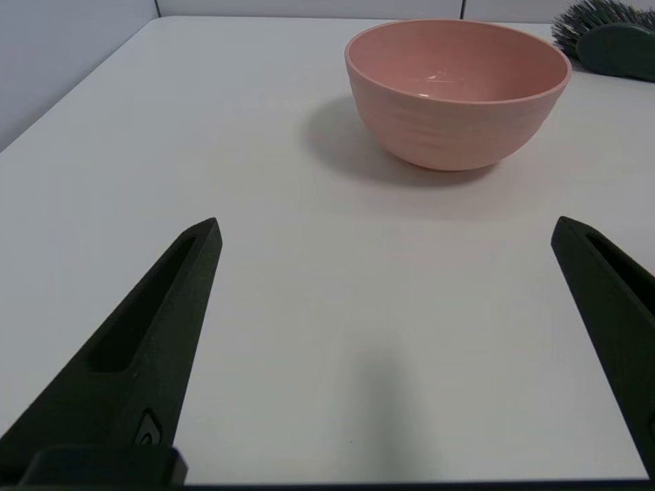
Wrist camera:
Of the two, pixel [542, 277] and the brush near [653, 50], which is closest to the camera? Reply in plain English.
In the depth comparison of pixel [542, 277] and the brush near [653, 50], the closer one is pixel [542, 277].
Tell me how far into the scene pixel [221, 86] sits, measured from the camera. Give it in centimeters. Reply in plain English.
Along the camera's viewing axis, pixel [221, 86] is 44.0 centimeters out.
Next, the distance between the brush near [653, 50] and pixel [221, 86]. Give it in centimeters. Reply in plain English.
From the brush near [653, 50] to pixel [221, 86] it is 42.2 centimeters.
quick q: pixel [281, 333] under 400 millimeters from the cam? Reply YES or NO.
YES
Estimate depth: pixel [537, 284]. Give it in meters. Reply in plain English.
From the lens, pixel [537, 284] is about 0.234 meters away.
